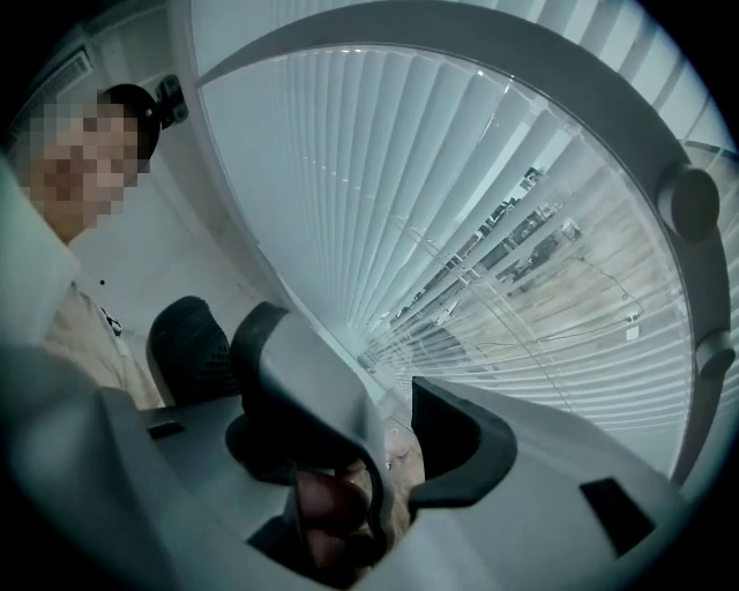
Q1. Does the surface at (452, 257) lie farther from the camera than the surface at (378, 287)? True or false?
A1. false

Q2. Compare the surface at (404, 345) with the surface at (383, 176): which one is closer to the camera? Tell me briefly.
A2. Closer: the surface at (383, 176)

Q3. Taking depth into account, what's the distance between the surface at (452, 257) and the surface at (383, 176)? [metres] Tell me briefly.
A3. I get 0.109 m.

